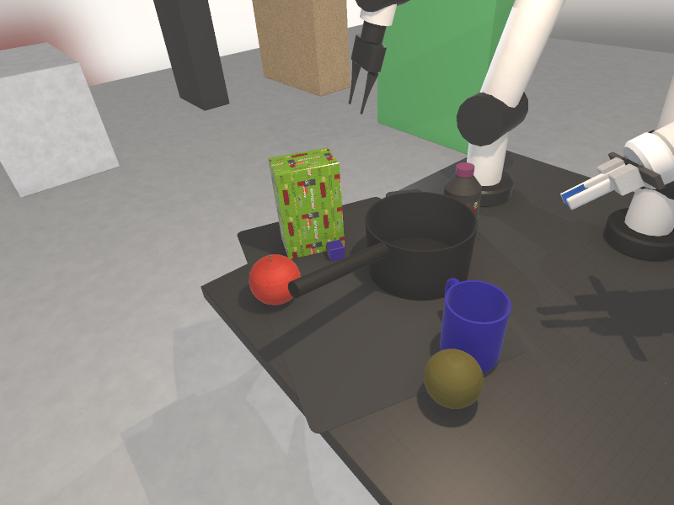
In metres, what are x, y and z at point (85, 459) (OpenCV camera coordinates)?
(-0.668, 0.550, 1.169)

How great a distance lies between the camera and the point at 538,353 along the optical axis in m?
0.57

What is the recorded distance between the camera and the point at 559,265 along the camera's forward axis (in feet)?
2.34

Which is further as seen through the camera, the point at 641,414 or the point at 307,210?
the point at 307,210

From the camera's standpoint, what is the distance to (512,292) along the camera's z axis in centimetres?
67.1

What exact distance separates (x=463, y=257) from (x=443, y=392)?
225 millimetres

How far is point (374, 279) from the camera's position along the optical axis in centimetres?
70.2

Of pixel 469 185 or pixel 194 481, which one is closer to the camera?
pixel 469 185

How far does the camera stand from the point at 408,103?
268.1 cm

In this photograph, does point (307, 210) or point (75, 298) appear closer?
point (307, 210)

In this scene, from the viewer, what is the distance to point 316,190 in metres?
0.71

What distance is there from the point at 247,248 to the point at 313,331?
9.82 inches

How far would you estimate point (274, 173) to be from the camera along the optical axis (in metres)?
0.68

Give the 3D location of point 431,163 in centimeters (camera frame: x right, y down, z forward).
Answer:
(52.4, -49.1, 243.2)

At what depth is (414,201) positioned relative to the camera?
752 mm

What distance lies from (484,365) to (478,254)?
0.25 meters

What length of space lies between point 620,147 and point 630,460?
248.5 cm

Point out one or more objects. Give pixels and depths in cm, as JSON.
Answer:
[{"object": "ball", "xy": [453, 379], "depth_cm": 48.1}, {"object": "box", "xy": [307, 200], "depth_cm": 71.5}, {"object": "mug", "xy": [478, 309], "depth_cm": 58.6}, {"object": "cube", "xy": [335, 250], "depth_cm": 74.8}]
